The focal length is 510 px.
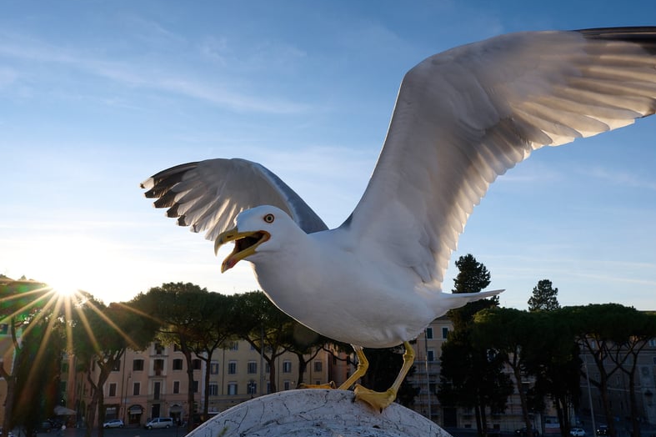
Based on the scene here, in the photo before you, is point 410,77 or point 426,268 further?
point 426,268

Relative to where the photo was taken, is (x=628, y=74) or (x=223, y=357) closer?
(x=628, y=74)

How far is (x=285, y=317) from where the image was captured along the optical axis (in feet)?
106

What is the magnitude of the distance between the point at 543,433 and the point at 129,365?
38.9m

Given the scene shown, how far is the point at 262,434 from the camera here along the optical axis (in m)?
2.96

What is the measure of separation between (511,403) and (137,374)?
1438 inches

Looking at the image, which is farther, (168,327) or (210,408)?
(210,408)

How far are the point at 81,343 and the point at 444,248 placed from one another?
63.9 feet

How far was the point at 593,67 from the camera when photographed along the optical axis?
13.4 ft

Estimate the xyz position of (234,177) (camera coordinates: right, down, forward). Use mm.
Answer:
(-1156, -508, 6286)

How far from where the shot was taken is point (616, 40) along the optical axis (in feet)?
13.2

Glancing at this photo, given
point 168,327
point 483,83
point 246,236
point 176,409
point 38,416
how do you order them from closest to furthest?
point 246,236, point 483,83, point 38,416, point 168,327, point 176,409

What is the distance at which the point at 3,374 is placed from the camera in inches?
701

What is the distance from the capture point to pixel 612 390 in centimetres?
6025

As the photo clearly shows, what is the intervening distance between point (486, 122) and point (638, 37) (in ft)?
4.07

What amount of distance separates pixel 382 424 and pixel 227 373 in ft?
176

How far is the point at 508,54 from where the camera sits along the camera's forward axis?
4.01m

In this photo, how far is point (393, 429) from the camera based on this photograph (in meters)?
3.27

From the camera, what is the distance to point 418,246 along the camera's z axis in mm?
4739

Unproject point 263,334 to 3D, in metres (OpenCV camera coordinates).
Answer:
(-4.20, 7.55, 32.91)

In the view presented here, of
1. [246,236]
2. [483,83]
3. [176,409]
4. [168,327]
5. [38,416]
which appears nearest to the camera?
[246,236]

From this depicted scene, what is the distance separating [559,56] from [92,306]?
70.4ft

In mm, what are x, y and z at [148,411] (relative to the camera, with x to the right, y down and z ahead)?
(-18141, 19539, 50581)
